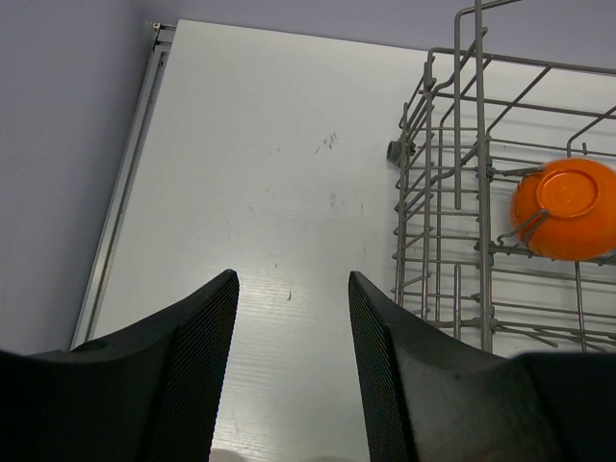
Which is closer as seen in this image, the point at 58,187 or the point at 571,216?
the point at 571,216

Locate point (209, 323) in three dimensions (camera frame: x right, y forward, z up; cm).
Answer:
(-2.8, 10.8, -2.6)

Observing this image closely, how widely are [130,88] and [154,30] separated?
0.115 metres

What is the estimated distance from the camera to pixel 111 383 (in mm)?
56

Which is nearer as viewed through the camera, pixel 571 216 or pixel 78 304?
pixel 571 216

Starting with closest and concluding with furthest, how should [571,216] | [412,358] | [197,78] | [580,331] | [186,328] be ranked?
[412,358], [186,328], [571,216], [580,331], [197,78]

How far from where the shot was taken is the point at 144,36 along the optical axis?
554 mm

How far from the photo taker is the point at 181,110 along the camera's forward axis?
1.694ft

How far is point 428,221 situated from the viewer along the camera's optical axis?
0.352m

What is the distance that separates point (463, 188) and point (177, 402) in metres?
0.480

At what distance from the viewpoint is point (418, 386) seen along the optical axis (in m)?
0.059

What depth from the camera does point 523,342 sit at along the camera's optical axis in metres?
0.446

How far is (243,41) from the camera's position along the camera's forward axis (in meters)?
0.550

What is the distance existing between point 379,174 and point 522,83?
262 mm

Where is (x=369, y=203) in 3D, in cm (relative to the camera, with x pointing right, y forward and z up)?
(8.1, 48.9, 3.9)

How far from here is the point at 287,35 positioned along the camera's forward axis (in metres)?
0.555

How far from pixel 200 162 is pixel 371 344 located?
442mm

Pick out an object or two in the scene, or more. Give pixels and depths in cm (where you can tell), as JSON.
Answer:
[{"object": "orange bowl", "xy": [566, 208], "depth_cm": 37.4}, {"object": "rack", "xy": [451, 192]}]
